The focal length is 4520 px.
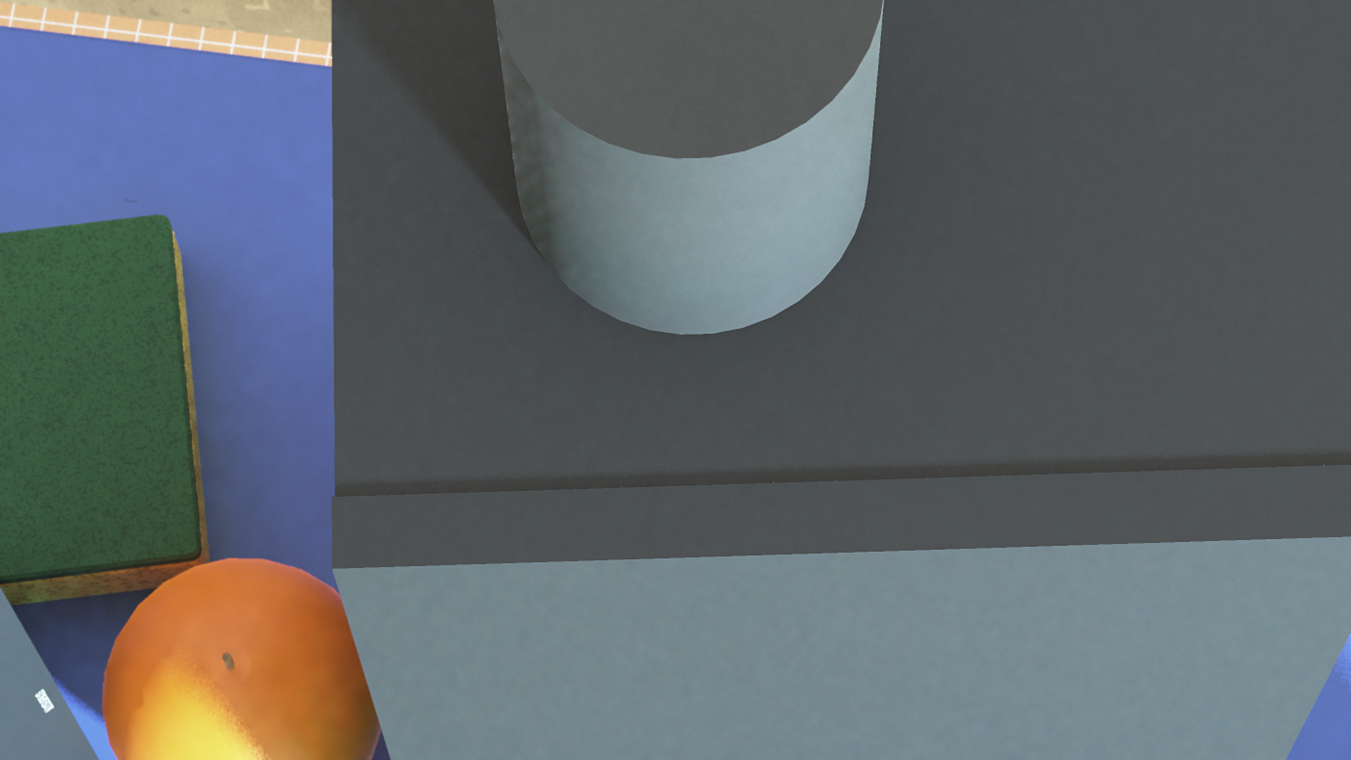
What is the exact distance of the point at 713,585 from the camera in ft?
2.598

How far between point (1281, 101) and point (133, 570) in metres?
0.561

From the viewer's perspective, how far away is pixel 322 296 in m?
1.333

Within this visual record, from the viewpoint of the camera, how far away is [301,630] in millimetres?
1232

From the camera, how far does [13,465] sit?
1.287 metres

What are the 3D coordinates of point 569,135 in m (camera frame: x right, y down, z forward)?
(-0.017, -0.039, 0.713)

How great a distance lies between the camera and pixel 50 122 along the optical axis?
1.351 meters

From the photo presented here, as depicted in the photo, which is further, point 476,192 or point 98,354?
point 98,354

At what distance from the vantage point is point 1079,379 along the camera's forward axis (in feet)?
2.571

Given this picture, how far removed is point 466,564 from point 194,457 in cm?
53.2

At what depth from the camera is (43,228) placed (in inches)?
51.58

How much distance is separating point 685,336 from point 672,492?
29 millimetres

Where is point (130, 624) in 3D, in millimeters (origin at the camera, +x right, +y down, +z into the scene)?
(-150, 67, 1247)

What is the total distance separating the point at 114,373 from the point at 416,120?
20.10 inches

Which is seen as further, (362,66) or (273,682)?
(273,682)

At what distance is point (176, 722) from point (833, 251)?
48.6 centimetres

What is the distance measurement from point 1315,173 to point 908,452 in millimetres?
89

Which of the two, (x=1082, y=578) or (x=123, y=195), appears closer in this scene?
(x=1082, y=578)

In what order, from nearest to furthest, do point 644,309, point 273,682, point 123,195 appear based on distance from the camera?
point 644,309, point 273,682, point 123,195

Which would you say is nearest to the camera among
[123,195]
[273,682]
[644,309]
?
[644,309]

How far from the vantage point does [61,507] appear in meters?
1.283

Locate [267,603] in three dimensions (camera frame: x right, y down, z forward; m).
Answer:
(-0.111, 0.061, 1.234)

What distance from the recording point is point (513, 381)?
78.5cm
